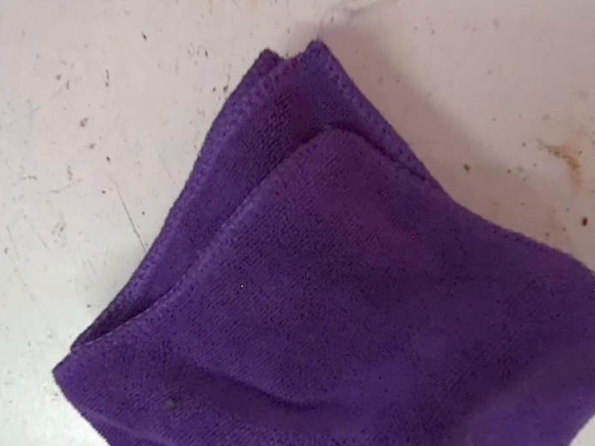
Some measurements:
Pixel (85, 6) or pixel (366, 254), which one's closer? Tell me briefly.
Looks like pixel (366, 254).
If you stretched a string from pixel (416, 131) straight to pixel (194, 440), how long would it be? Tell me briefly.
About 13 cm apart.
Depth check: which is nearer the camera, pixel (180, 400) or pixel (416, 131)? Tell me briefly.
Pixel (180, 400) is nearer the lens.
What's the depth of pixel (585, 388) in this frame? Tell me briefly.
Its depth is about 17 cm.
How far away does pixel (396, 239) sit from the point where this was shot? Tell me briefly.
Roughly 18 cm.
In this image, is pixel (194, 440) over 10 cm away from the camera?
Yes
Quick check: how far is pixel (585, 388) from pixel (180, 400)? Tell me briefly.
Just about 12 cm.
